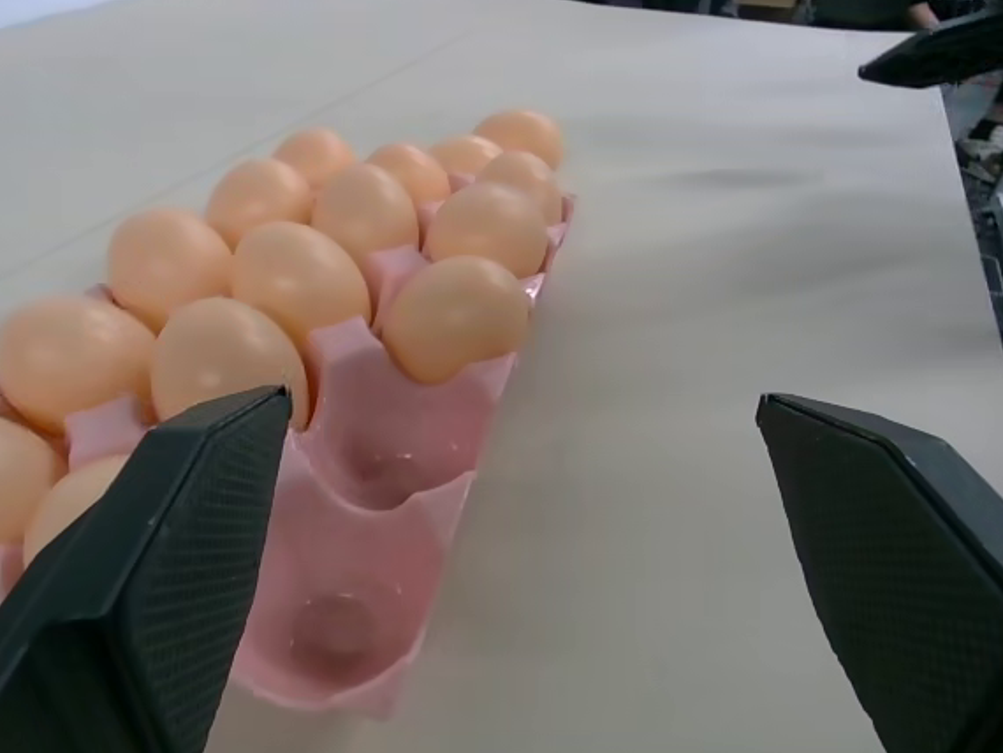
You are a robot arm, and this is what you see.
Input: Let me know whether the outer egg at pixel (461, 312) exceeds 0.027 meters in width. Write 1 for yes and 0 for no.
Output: 1
